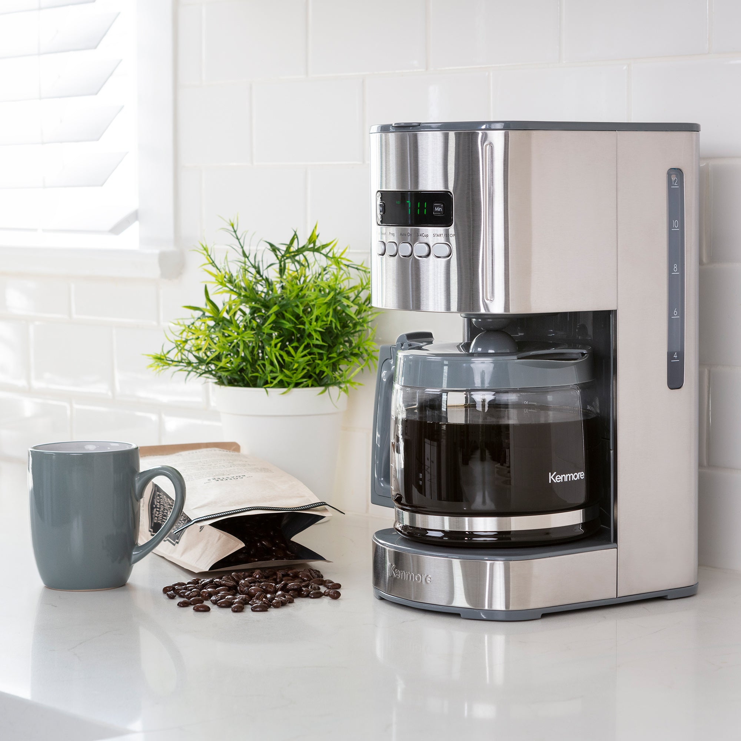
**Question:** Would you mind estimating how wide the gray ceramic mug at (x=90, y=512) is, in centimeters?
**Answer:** 11.0cm.

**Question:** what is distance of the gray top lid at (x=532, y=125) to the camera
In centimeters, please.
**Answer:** 107.9cm.

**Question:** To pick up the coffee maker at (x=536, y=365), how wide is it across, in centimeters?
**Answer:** 22.5cm.

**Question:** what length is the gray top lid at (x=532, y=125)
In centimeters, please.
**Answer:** 22.6cm.

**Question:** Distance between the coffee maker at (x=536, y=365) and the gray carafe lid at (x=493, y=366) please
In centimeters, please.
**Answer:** 3.1cm.

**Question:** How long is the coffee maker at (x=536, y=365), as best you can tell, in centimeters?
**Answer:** 35.3cm.

